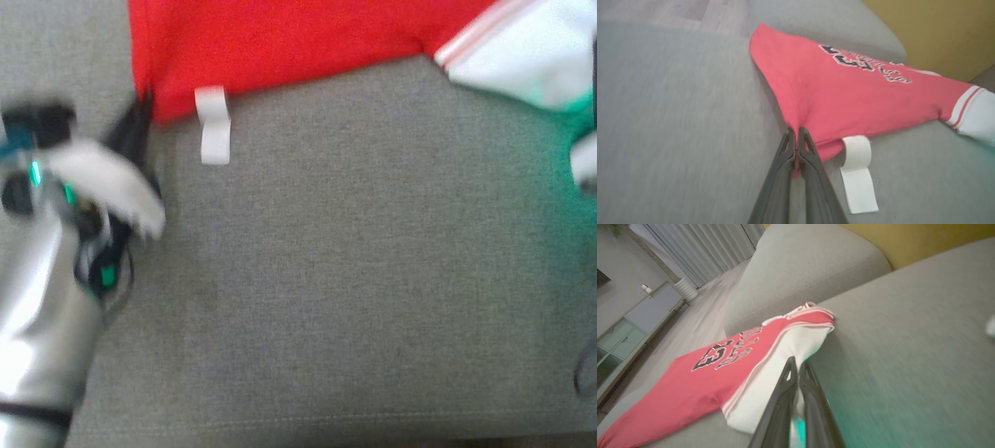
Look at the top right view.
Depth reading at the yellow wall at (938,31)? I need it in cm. 51.6 cm.
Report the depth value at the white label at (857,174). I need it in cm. 13.0 cm.
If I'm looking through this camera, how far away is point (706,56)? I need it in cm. 17.3 cm.
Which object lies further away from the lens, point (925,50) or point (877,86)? Point (925,50).
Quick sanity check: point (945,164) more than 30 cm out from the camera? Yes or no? No.
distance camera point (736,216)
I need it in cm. 9.2 cm.
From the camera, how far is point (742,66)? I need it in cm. 17.8 cm.
